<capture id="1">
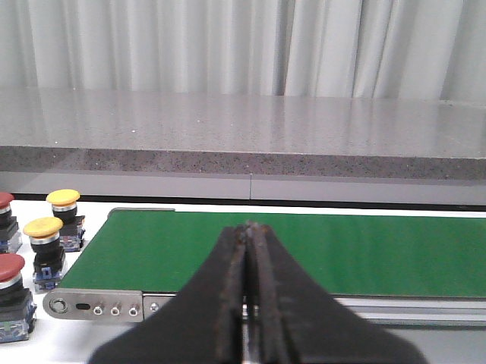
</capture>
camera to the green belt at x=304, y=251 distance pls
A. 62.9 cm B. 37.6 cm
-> B
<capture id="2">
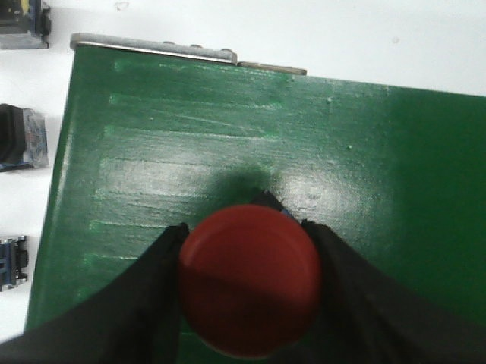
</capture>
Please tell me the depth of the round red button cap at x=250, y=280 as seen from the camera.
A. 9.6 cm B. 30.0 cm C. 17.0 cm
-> A
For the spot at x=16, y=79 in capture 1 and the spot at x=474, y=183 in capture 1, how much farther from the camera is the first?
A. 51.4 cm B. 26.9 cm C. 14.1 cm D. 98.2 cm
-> A
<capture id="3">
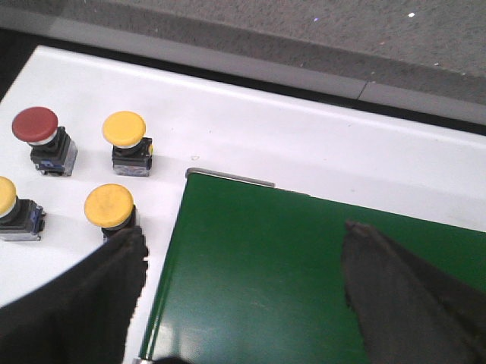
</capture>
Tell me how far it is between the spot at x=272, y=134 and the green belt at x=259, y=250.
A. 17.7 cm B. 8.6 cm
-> A
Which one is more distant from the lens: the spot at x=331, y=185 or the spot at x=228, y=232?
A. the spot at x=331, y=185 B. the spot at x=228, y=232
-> A
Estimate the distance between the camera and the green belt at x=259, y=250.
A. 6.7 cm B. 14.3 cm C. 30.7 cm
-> C
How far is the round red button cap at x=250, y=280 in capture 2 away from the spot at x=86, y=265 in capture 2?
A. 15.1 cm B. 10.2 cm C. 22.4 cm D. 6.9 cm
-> B
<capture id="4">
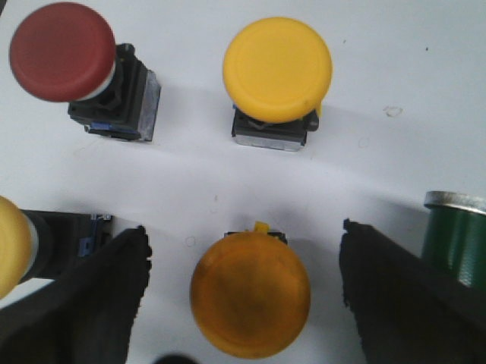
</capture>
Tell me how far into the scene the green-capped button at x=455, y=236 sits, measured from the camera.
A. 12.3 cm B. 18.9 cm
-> A
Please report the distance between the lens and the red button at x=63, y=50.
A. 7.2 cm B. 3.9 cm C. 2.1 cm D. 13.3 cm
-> D
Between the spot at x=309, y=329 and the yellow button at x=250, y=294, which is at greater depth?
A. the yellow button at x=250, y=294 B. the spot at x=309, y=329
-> B
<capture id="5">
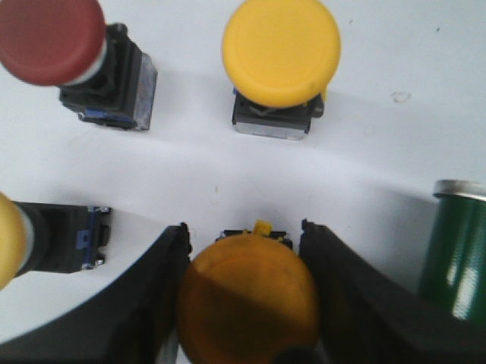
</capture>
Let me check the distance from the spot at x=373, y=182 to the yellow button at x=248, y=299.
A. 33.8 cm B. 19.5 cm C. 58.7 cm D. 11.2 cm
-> D
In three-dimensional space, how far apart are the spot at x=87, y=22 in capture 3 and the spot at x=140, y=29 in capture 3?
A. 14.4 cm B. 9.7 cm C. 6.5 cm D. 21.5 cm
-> C
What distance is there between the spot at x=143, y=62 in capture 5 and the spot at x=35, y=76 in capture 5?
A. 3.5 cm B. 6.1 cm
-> B
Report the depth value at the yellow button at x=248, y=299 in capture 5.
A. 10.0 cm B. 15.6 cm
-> A
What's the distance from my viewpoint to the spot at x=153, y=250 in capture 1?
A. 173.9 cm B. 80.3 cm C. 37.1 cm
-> C
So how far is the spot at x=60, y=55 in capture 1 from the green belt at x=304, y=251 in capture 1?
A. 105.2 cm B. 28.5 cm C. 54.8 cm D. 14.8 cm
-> A
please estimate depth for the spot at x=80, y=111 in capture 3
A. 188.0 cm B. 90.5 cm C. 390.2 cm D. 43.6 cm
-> D
